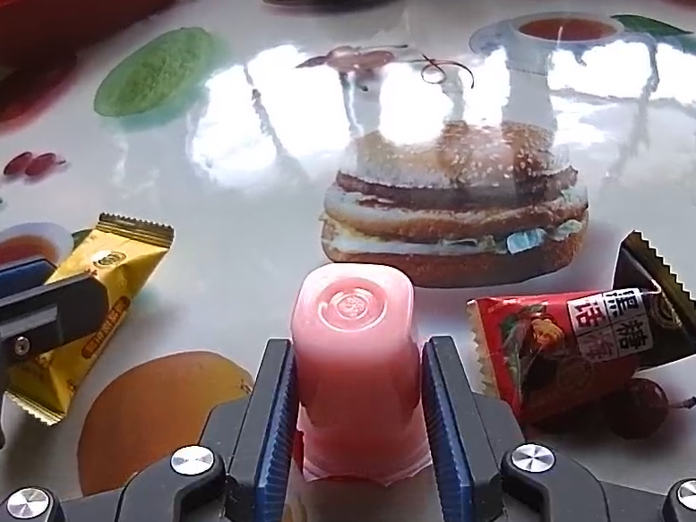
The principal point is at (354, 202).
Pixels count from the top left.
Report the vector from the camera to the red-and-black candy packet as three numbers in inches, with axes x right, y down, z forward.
(2.3, 1.2, 5.0)
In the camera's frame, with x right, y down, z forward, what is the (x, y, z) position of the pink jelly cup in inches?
(0.0, 1.1, 4.0)
